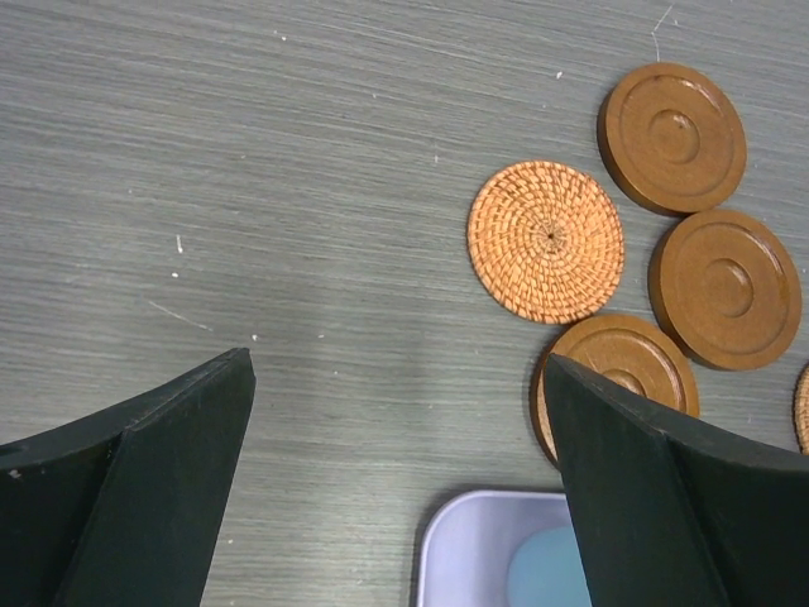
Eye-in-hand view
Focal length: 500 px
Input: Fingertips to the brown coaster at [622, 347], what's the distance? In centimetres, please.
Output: ~20.8 centimetres
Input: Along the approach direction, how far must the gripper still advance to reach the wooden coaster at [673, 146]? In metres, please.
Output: ~0.220 metres
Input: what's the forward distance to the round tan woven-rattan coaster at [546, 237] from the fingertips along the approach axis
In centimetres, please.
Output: ~15.0 centimetres
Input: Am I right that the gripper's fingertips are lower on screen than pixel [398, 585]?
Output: no
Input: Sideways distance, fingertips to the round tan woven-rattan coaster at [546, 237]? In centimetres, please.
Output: right: 9.1 centimetres
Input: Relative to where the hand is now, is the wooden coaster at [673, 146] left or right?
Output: right
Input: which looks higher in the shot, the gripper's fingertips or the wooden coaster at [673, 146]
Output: the wooden coaster at [673, 146]
